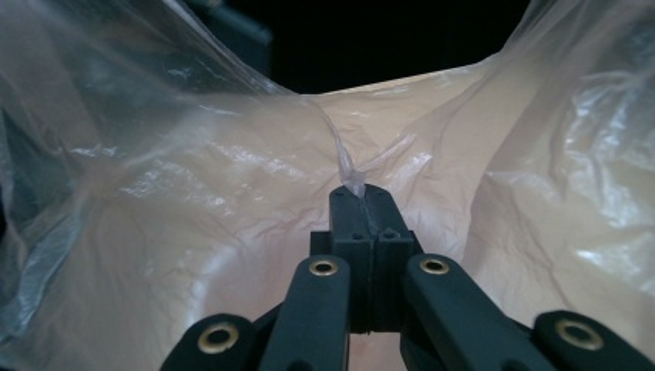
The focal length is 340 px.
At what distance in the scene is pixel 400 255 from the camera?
0.276 feet

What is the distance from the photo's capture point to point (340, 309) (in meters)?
0.063

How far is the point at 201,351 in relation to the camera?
0.180 ft

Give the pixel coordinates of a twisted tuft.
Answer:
[352,175]

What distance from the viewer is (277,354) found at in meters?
0.053

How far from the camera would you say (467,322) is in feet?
0.193

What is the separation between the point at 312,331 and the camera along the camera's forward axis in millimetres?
58
